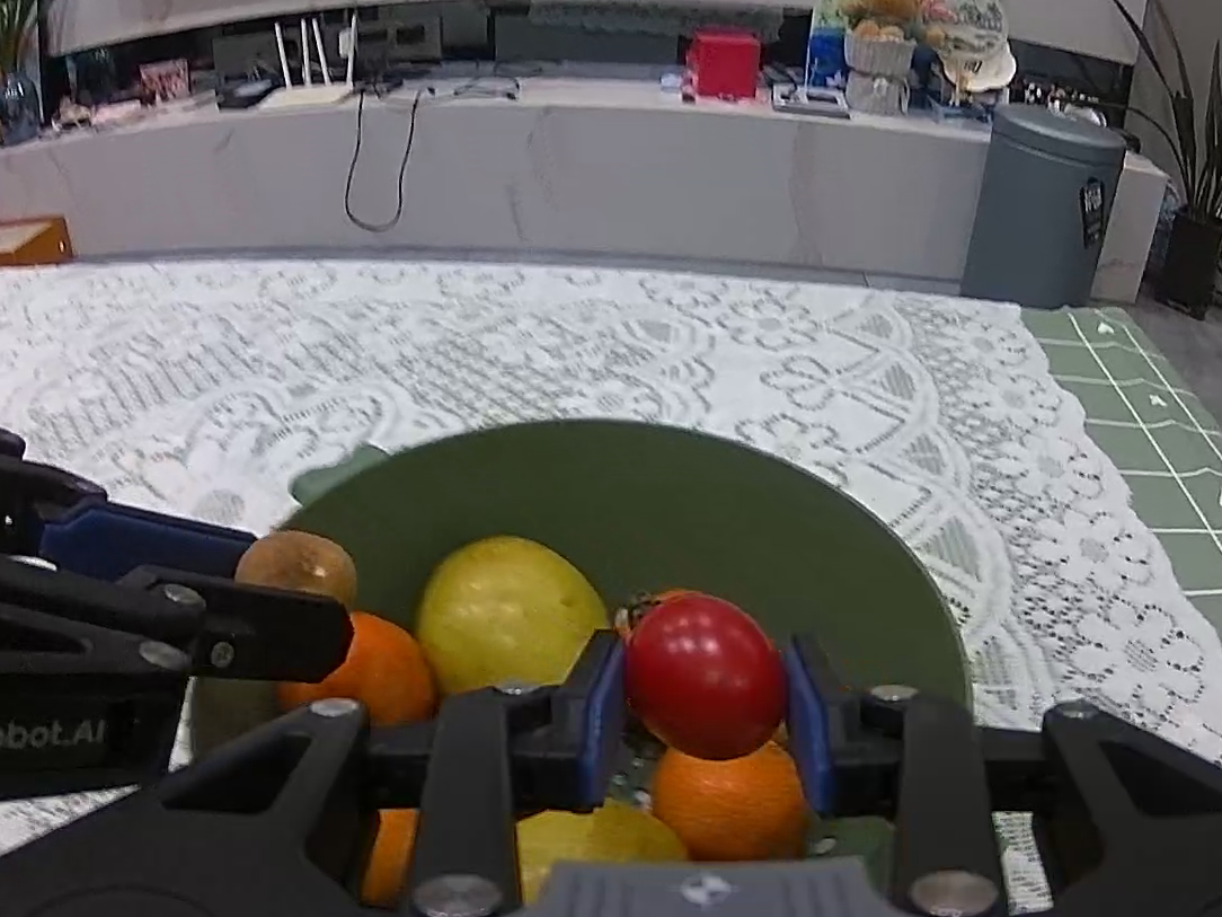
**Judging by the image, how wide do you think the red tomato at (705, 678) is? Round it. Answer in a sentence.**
My estimate is 1 inch.

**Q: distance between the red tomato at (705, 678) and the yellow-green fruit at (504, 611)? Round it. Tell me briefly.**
About 5 inches.

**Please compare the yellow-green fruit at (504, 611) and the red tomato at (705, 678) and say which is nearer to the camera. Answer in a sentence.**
The red tomato is the nearer one.

